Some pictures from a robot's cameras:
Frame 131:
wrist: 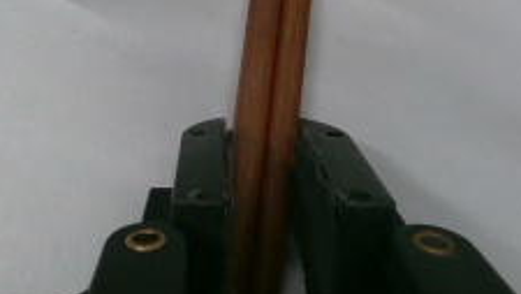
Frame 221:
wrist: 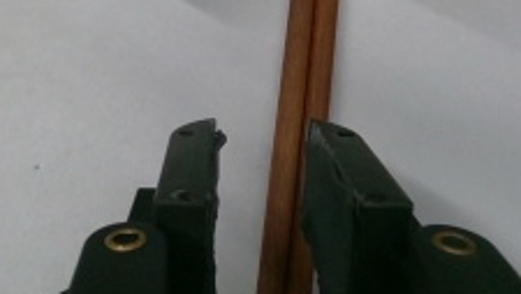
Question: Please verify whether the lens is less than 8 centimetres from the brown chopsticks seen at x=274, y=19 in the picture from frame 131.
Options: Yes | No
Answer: No

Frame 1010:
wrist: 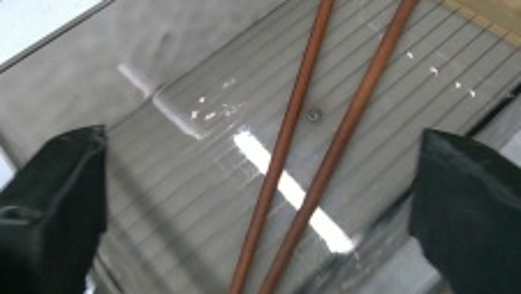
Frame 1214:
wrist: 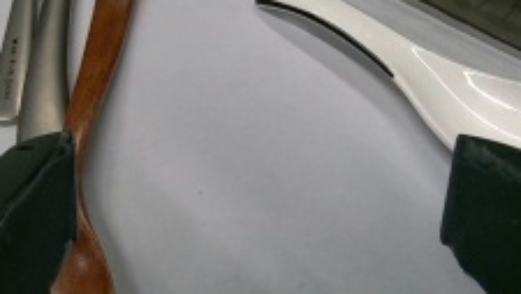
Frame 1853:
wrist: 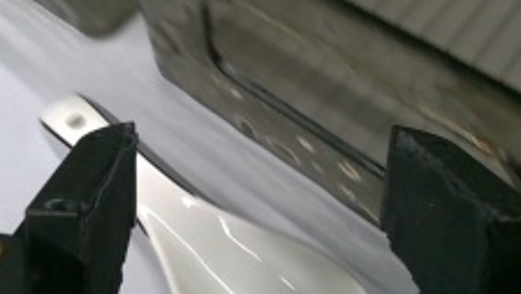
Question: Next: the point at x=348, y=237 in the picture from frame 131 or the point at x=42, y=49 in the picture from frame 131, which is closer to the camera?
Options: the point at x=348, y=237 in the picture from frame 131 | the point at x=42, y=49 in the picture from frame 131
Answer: the point at x=348, y=237 in the picture from frame 131

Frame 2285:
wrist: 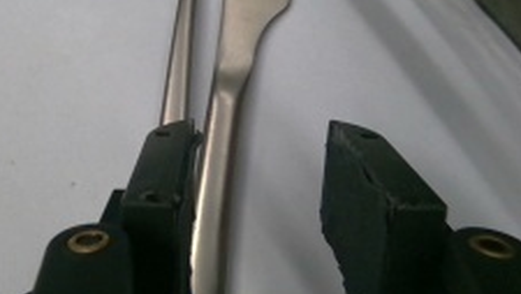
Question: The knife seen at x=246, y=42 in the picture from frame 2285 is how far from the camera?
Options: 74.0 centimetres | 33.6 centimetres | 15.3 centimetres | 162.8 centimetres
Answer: 15.3 centimetres

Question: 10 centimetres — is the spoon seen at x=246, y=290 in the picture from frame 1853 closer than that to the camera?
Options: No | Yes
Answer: No

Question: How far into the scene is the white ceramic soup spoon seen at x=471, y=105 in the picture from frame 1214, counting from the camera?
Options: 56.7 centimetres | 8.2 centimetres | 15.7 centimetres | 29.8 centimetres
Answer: 15.7 centimetres

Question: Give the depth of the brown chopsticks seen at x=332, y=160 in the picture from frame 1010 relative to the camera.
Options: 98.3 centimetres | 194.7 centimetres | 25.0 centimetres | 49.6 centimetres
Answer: 25.0 centimetres

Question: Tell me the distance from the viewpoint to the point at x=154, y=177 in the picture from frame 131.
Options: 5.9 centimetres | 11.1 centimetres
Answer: 11.1 centimetres

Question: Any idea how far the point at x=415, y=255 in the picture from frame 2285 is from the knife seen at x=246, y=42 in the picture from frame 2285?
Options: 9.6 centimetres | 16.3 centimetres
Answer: 9.6 centimetres

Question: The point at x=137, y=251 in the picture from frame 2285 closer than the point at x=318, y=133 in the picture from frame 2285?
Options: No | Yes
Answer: Yes

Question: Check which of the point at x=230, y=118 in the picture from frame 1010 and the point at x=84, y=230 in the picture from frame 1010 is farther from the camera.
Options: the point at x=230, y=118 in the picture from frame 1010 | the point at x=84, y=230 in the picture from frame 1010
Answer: the point at x=230, y=118 in the picture from frame 1010

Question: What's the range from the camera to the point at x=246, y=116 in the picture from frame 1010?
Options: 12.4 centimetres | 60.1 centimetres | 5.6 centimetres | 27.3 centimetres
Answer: 27.3 centimetres

